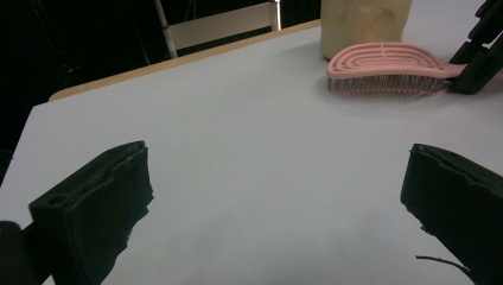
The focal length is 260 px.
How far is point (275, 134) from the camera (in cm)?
24.3
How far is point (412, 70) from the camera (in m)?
0.250
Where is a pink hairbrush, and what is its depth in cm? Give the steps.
Location: (387, 67)
Edges: (328, 68), (463, 68)
Size in pixels = 463 - 328 = 135 px
Actual size ~ 13.3 cm
Depth = focal length * actual size / size in pixels = 260 * 13.3 / 135 = 25.6 cm
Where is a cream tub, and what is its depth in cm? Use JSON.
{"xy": [363, 19], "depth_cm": 28.2}
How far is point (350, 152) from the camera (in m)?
0.213
